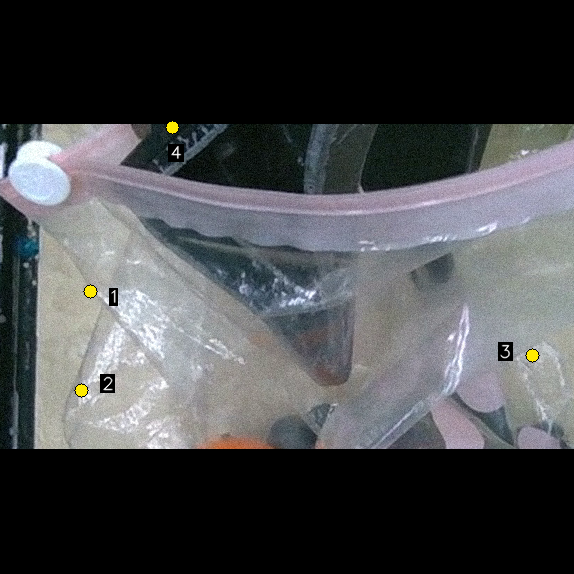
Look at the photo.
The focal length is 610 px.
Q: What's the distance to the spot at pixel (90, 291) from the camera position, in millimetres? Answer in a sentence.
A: The camera depth at the spot at pixel (90, 291) is 292 millimeters.
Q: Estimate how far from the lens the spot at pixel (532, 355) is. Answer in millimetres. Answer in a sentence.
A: Judging by eye, the spot at pixel (532, 355) is 266 millimeters from the camera.
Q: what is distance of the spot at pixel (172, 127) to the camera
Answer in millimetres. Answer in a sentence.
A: The spot at pixel (172, 127) is at a depth of 142 millimeters.
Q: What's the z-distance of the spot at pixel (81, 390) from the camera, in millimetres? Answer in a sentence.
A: The image puts the spot at pixel (81, 390) at a depth of 280 millimeters.
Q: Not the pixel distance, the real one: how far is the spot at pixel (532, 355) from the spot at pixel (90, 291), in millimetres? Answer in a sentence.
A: The spot at pixel (532, 355) and the spot at pixel (90, 291) sit about 206 millimeters from each other.
